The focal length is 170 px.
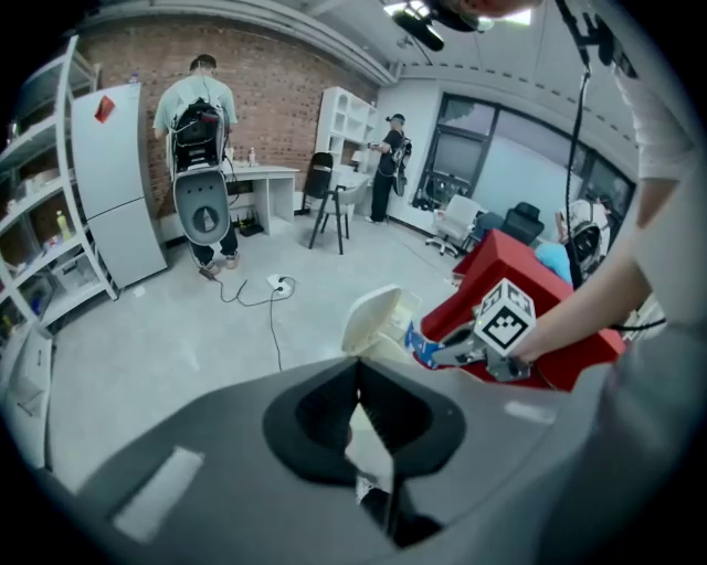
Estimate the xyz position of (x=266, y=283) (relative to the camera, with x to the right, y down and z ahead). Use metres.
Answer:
(-0.669, 0.053, 1.190)

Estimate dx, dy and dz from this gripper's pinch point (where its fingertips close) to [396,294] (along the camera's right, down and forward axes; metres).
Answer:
(0.102, -0.006, 0.324)

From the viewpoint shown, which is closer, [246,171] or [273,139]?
[246,171]

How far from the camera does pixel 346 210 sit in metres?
1.62

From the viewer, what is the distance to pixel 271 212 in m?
2.06

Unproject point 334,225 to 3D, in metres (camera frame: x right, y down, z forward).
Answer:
(-0.293, -0.730, 2.342)

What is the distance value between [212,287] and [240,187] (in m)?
1.32

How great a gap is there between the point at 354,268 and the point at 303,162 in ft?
5.94

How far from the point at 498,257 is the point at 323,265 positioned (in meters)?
1.36

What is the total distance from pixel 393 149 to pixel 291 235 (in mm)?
1842

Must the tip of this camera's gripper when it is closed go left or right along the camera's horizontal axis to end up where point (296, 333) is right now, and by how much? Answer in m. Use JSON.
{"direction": "left", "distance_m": 0.346}

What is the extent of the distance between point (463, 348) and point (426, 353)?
0.09 meters

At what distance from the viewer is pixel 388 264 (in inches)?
68.92

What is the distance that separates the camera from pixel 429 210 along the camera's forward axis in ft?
9.05

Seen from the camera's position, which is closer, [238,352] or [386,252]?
[238,352]

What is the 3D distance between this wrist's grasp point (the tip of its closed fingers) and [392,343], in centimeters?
48.8

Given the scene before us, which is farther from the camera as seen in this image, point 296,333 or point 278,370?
point 296,333

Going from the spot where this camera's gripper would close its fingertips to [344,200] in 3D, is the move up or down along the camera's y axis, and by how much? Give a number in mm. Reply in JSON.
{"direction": "up", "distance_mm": 725}

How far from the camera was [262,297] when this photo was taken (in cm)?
107.4

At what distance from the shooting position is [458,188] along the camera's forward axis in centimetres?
242.7

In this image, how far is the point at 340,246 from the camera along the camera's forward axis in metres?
1.67

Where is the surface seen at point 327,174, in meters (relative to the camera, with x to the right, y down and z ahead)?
(-0.358, -1.351, 2.014)

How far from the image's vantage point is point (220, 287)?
3.430 ft

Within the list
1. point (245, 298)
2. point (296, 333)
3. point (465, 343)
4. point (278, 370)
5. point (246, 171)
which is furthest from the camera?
point (246, 171)

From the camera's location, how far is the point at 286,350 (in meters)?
0.83

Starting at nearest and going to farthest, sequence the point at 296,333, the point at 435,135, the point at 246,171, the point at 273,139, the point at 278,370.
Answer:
the point at 278,370, the point at 296,333, the point at 246,171, the point at 273,139, the point at 435,135

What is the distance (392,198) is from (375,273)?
2026mm
